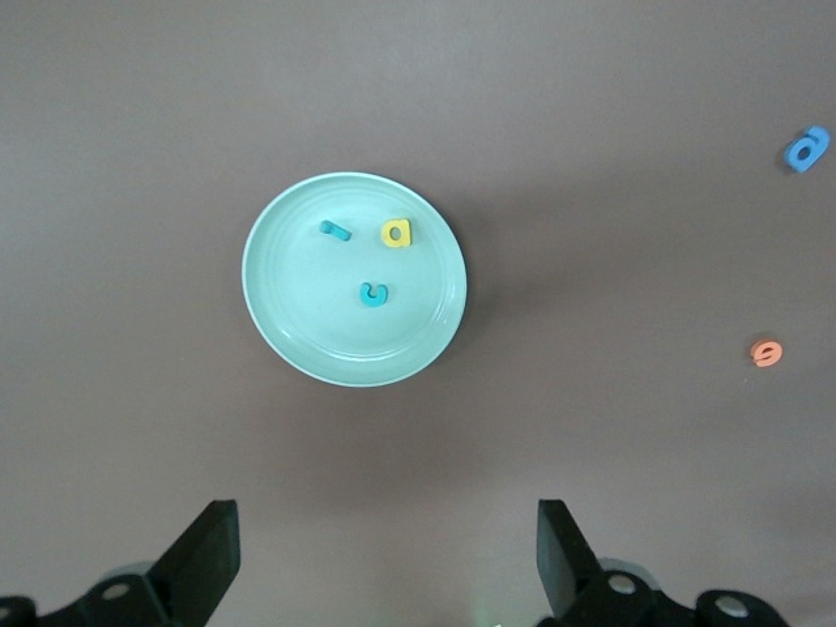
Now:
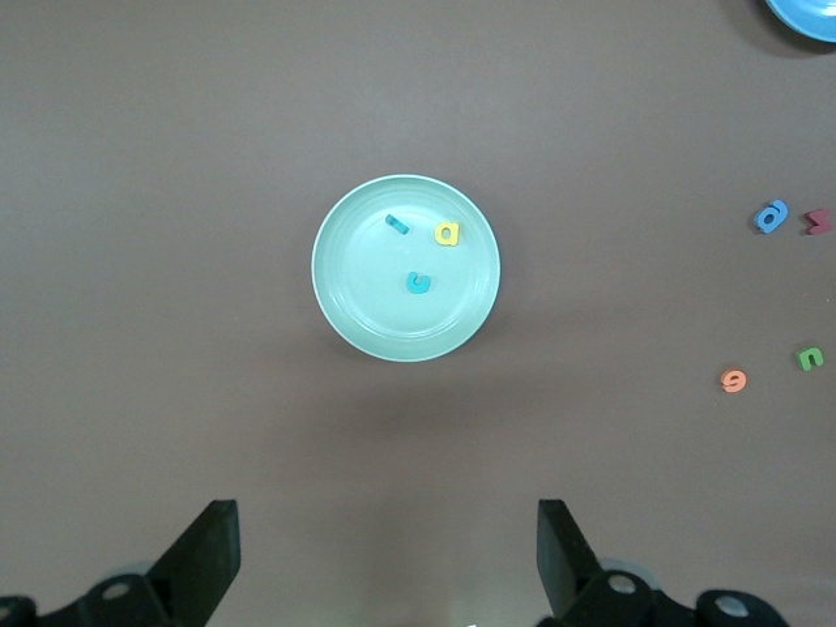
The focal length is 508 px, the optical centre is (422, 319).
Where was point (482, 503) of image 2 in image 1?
[488, 512]
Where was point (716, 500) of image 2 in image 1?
[753, 481]
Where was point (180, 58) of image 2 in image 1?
[34, 66]
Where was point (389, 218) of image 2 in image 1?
[325, 225]
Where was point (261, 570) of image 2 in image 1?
[271, 595]
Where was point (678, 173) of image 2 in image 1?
[679, 111]
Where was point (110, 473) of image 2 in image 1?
[97, 524]
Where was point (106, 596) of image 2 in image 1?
on the gripper
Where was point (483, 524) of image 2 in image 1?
[493, 531]
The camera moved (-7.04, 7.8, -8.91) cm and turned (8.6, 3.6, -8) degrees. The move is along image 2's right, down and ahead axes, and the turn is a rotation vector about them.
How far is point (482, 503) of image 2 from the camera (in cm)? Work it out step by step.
Match in image 1: (488, 512)
Lens distortion: small
With the camera's turn undone = (488, 512) rotated by (-8.6, -3.6, 8) degrees = (425, 610)
Shift in y = 610 - 503 = 107 px
Pixels from centre = 610 - 319 = 291 px
Depth = (focal length · move down - pixels from centre · move ahead) / shift = (508 · 7.8 - 291 · (-8.91)) / 107 = (3962.4 - (-2592.81)) / 107 = 6555.21 / 107 = 61.3 cm
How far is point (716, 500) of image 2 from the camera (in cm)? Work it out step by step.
Match in image 1: (753, 481)
Lens distortion: small
With the camera's turn undone = (753, 481) rotated by (-8.6, -3.6, 8) degrees = (698, 607)
Shift in y = 607 - 500 = 107 px
Pixels from centre = 607 - 319 = 288 px
Depth = (focal length · move down - pixels from centre · move ahead) / shift = (508 · 7.8 - 288 · (-8.91)) / 107 = (3962.4 - (-2566.08)) / 107 = 6528.48 / 107 = 61.0 cm
